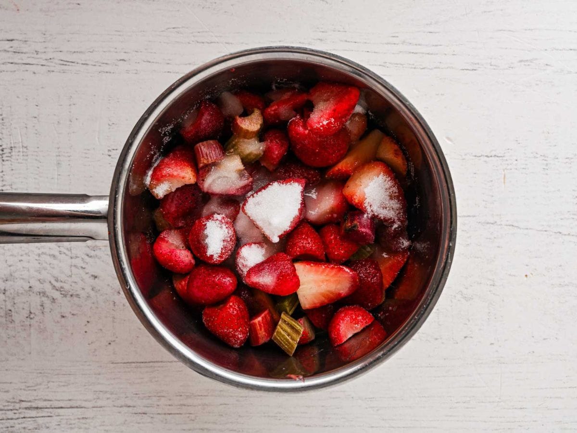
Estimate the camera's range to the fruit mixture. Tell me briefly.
Maybe 40.8 cm.
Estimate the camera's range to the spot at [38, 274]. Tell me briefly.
Maybe 46.1 cm.
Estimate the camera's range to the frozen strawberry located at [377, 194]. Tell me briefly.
Maybe 40.8 cm.
